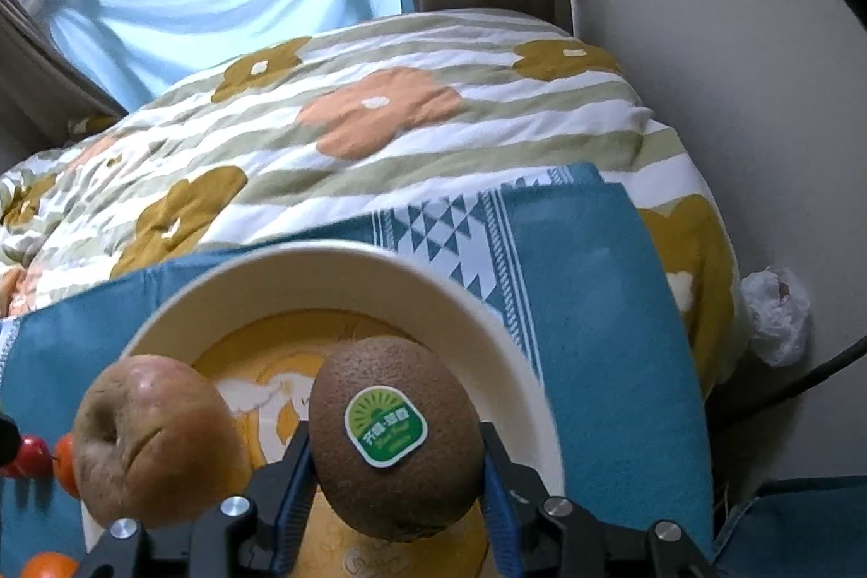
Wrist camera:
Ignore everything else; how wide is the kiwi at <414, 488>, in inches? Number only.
1.8

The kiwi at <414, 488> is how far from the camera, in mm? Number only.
91

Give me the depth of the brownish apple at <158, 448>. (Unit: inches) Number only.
3.6

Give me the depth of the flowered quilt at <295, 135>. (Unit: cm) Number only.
58.4

